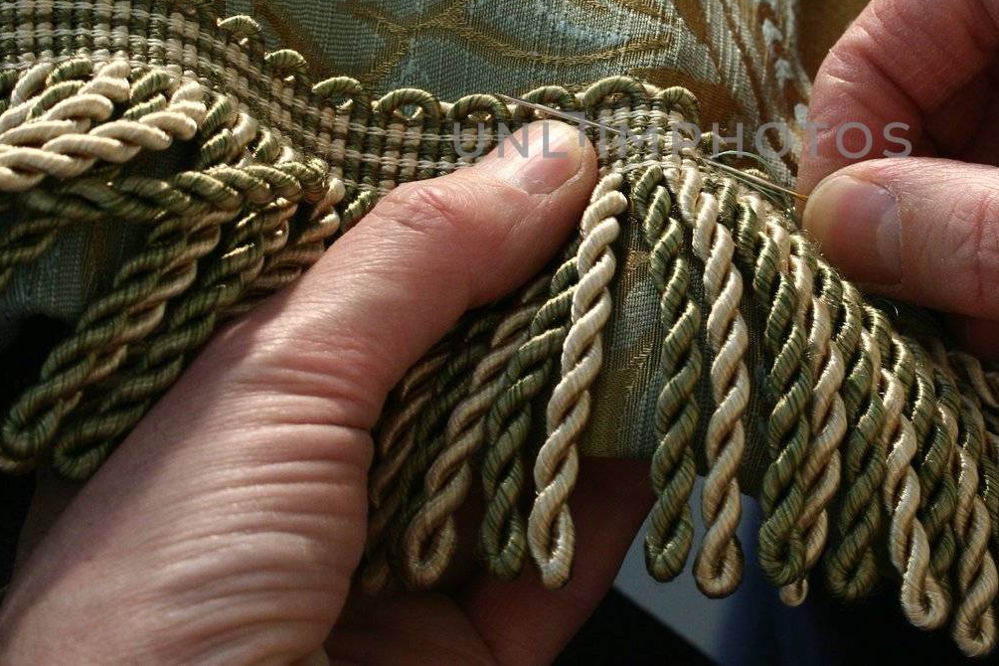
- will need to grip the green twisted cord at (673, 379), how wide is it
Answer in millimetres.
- roughly 6 mm
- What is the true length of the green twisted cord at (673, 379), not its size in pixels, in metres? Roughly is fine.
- roughly 0.06 m
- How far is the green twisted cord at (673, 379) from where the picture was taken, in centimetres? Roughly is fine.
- roughly 27 cm
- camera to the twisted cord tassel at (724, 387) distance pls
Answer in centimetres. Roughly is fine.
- roughly 28 cm
